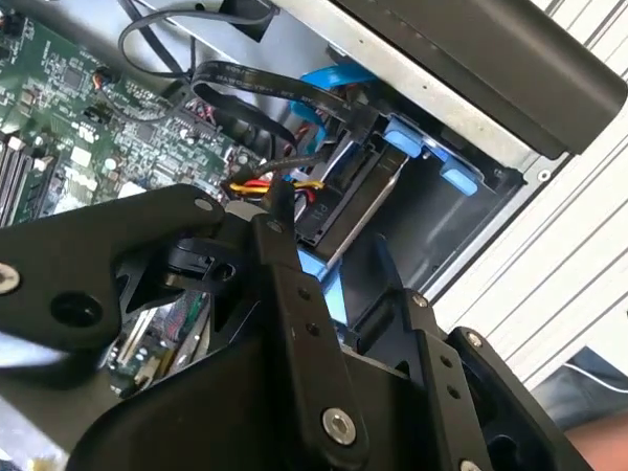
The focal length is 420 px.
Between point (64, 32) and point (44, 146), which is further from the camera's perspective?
point (44, 146)

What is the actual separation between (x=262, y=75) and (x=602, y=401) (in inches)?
33.58

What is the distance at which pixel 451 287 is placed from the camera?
0.197 m

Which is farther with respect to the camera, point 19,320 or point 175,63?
point 175,63

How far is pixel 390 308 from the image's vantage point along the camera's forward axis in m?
0.118

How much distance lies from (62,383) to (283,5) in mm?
132

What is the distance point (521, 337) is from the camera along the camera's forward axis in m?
0.433

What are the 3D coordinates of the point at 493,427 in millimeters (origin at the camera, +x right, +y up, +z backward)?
(42, -45, -96)

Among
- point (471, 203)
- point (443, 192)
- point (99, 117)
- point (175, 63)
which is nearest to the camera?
point (471, 203)

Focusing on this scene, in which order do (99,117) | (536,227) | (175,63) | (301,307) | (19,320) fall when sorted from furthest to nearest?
(536,227)
(99,117)
(175,63)
(301,307)
(19,320)

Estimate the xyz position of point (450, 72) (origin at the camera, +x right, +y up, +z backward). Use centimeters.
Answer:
(5.0, 5.9, -15.1)

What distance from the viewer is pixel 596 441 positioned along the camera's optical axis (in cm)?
67.9

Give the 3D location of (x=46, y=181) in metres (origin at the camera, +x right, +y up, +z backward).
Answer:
(-0.212, 0.043, -0.323)

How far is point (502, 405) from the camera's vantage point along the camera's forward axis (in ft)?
0.315

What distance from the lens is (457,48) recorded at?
147 mm

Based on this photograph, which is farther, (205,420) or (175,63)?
(175,63)

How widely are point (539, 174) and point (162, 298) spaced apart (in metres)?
0.151

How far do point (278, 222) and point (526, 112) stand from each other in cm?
10.8

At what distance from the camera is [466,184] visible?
0.177 meters

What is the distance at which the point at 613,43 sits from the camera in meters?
0.305

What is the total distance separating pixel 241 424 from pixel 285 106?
27.4cm

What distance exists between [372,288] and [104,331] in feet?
0.272

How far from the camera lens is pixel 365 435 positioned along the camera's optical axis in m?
0.065
